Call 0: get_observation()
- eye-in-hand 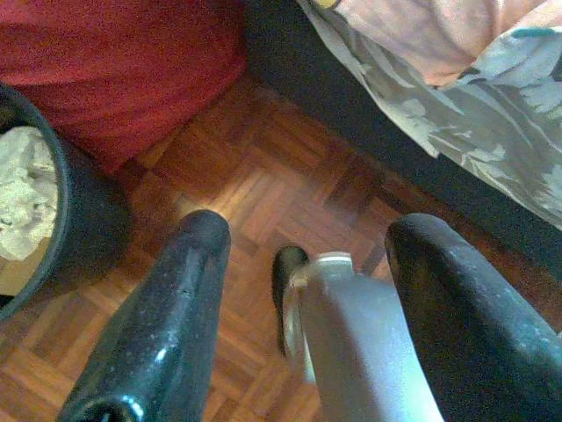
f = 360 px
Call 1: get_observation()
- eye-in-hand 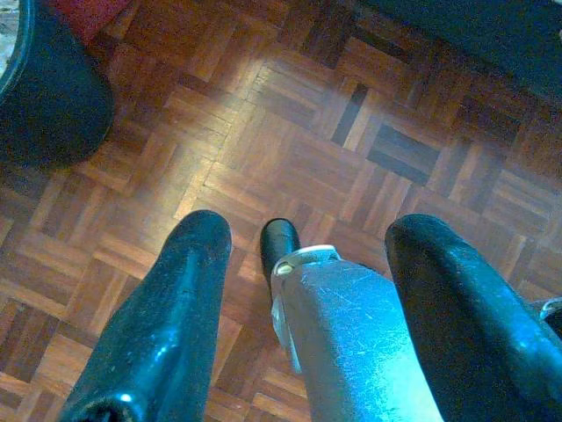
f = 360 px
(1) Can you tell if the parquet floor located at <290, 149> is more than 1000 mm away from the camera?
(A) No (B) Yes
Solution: (A)
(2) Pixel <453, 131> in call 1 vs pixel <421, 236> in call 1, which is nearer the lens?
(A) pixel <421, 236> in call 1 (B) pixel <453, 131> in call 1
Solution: (A)
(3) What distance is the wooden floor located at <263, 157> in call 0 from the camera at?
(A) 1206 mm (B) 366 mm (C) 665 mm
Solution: (C)
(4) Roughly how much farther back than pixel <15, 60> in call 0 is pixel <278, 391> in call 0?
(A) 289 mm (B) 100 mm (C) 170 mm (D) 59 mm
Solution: (A)
